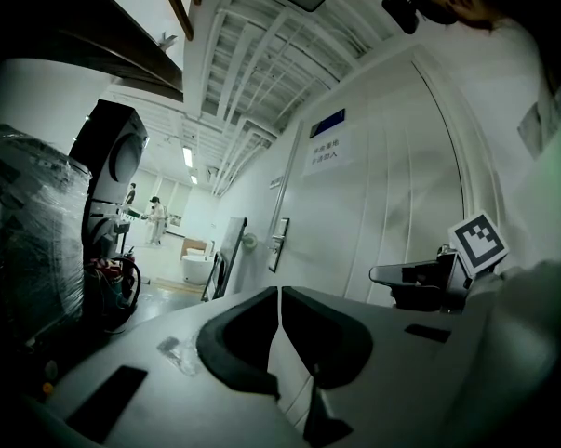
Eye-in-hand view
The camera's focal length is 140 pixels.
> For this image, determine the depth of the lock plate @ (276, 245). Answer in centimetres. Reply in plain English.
From the viewpoint of this photo, the lock plate @ (276, 245) is 83.8 cm away.
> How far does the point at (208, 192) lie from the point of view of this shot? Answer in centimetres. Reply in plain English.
From where the picture was taken, the point at (208, 192) is about 544.6 cm away.
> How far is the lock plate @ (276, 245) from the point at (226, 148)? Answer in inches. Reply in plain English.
The direct distance between the lock plate @ (276, 245) and the point at (226, 148) works out to 108.7 in.
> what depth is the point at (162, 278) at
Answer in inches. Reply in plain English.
The estimated depth of the point at (162, 278) from the camera is 72.1 in.
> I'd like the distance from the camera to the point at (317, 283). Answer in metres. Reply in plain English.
From the lens, the point at (317, 283) is about 0.544 m away.
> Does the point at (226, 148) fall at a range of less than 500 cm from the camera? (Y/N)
Y.
